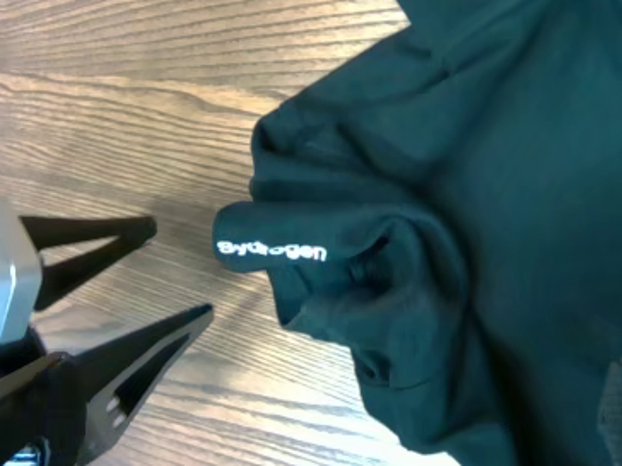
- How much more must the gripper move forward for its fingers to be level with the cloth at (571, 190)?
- Estimated 142 millimeters.
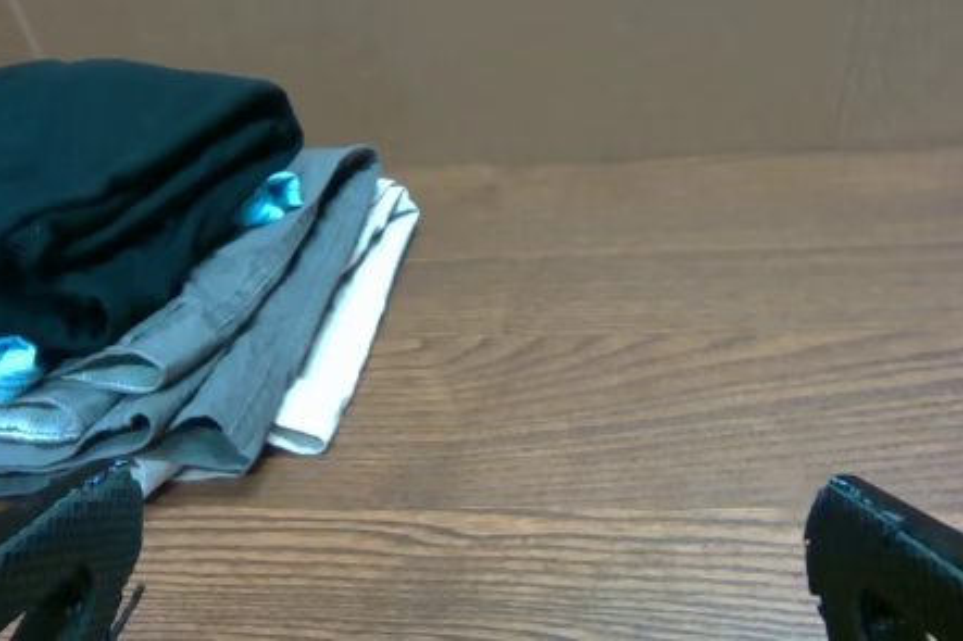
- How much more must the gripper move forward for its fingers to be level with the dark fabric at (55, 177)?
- Estimated 229 millimeters.
